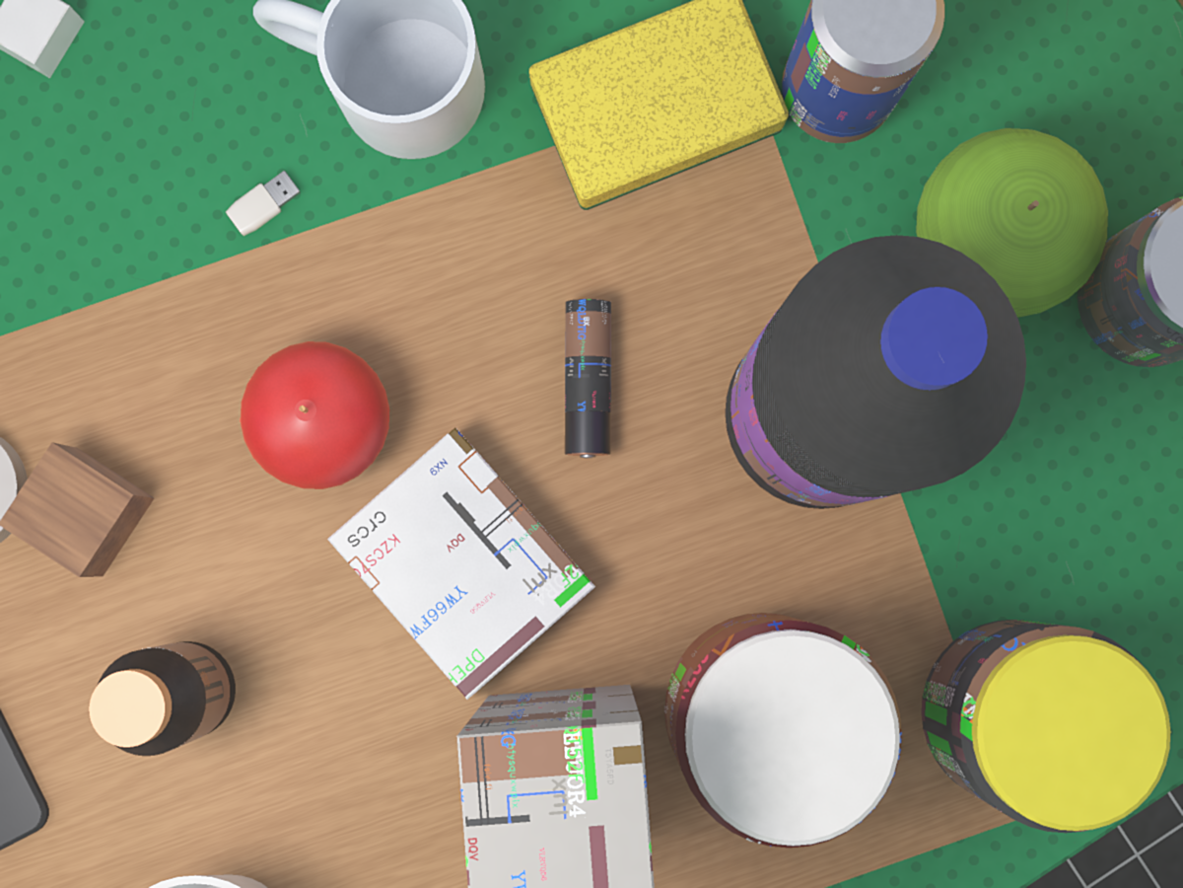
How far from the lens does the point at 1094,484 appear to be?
35.91 inches

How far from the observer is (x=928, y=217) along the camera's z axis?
86.7 cm

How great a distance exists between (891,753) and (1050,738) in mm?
69

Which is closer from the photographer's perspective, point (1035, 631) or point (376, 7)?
point (1035, 631)

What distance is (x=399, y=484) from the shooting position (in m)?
0.883

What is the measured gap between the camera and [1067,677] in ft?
2.576

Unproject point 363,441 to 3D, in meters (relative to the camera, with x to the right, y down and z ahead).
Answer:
(-0.099, -0.001, 0.864)

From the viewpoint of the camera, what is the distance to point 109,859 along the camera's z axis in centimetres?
90.2

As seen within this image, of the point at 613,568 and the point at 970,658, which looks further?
the point at 613,568

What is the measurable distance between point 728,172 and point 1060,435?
0.640ft

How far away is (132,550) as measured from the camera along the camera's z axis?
35.84 inches

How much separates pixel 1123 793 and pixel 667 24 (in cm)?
38.7

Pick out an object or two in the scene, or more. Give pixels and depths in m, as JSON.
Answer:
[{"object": "battery", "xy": [588, 378], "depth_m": 0.894}, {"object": "bottle", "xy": [877, 376], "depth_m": 0.631}]

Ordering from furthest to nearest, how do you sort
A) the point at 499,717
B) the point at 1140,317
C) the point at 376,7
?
the point at 376,7
the point at 1140,317
the point at 499,717

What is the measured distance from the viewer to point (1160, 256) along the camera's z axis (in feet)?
2.652

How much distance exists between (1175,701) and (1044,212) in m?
0.236

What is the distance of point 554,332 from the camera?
916 mm

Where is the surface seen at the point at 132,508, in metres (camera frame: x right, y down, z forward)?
(-0.204, 0.029, 0.883)
